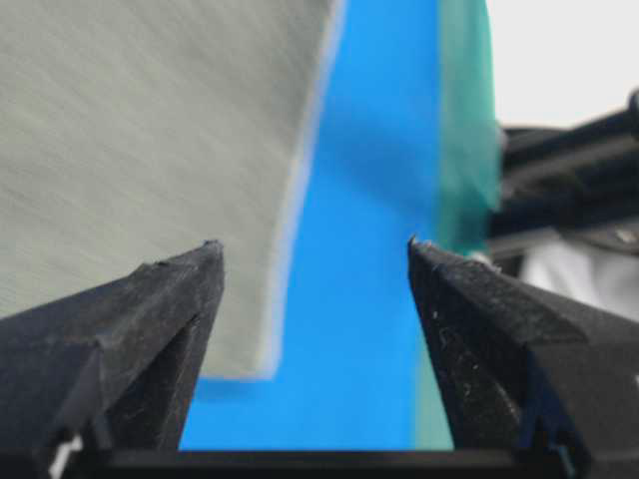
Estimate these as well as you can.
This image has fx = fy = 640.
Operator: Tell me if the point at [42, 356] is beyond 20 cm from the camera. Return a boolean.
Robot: False
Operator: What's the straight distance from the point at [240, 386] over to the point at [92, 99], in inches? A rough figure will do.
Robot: Roughly 6 in.
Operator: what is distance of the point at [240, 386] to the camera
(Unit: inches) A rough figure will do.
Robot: 12 in.
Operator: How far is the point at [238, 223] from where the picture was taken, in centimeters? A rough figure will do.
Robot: I'd say 32 cm.
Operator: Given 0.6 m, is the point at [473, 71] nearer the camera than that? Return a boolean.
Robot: True
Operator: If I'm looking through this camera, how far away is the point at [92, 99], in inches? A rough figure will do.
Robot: 11 in from the camera.
